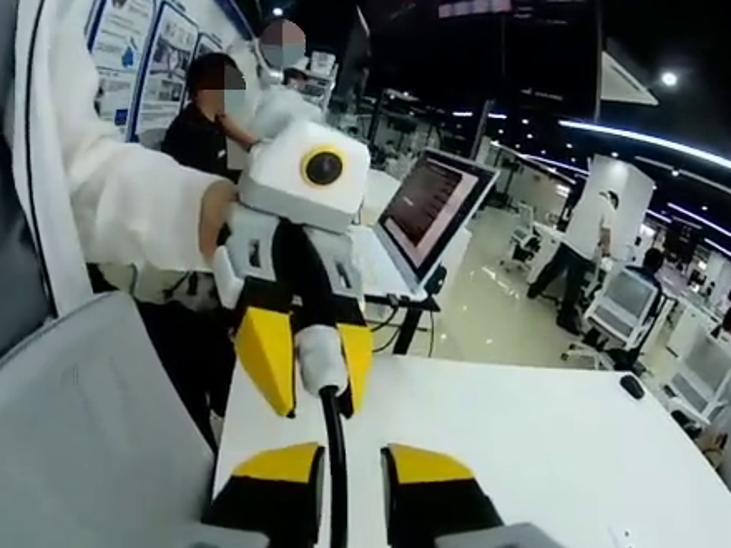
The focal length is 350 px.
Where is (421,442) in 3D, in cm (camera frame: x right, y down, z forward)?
(8.4, 25.0, 47.6)

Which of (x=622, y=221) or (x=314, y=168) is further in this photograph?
(x=622, y=221)

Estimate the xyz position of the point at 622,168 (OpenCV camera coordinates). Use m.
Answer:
(4.500, -1.906, 4.743)

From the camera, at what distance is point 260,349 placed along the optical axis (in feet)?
0.465

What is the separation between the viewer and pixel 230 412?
42.8 centimetres

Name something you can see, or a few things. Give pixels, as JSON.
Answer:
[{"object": "cable", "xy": [339, 505]}]

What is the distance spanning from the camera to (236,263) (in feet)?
0.565

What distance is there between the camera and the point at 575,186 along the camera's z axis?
16.642 ft

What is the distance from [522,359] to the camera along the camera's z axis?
7.979 feet

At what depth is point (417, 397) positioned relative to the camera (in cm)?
57.0

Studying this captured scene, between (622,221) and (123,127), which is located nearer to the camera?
(123,127)

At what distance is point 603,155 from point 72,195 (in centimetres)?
689.6

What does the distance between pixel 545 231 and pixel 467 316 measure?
1.955 meters

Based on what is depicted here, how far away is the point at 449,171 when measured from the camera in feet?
2.136

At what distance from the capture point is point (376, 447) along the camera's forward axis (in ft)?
1.463

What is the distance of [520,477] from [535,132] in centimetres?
617.8

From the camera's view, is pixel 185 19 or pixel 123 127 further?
pixel 185 19

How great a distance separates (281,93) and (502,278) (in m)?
4.327
